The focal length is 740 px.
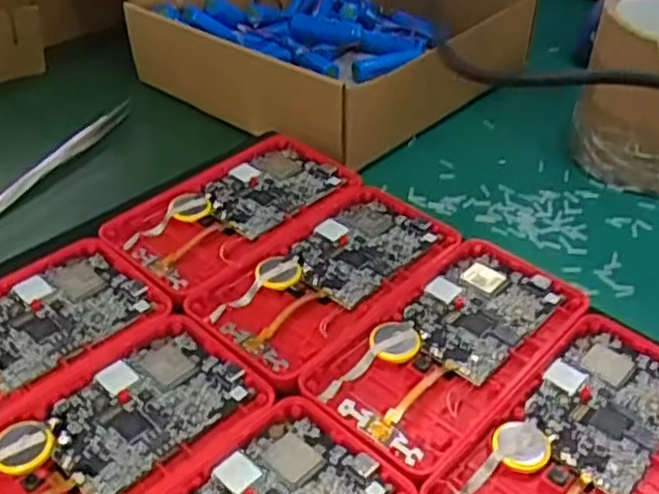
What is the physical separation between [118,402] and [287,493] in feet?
0.238

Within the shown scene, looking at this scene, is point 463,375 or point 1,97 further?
point 1,97

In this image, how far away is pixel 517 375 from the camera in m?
0.283

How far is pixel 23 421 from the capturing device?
10.19 inches

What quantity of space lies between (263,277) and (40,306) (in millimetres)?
92

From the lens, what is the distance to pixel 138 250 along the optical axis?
0.340m

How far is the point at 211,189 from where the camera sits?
374 mm

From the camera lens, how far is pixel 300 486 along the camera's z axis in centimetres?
24.4

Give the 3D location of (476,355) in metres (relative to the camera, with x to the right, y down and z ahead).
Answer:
(0.058, 0.043, 0.291)

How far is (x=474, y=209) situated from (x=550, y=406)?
150 mm

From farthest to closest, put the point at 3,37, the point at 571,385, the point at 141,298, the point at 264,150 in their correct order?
the point at 3,37 → the point at 264,150 → the point at 141,298 → the point at 571,385

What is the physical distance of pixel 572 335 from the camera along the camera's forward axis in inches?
11.73

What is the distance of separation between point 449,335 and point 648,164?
0.181m

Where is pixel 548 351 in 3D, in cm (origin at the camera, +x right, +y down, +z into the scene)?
(8.6, 4.1, 29.1)

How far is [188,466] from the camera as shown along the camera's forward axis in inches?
9.75

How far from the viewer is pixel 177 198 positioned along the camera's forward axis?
36.1 cm

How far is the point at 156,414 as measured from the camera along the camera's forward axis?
0.265m

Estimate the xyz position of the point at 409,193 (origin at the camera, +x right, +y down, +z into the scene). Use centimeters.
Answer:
(4.4, -3.0, 41.2)

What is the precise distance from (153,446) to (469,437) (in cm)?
10.9

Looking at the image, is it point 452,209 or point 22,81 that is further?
point 22,81

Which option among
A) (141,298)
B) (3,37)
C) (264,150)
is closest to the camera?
(141,298)

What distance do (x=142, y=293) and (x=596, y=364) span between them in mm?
186

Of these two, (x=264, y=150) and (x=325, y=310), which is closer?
(x=325, y=310)
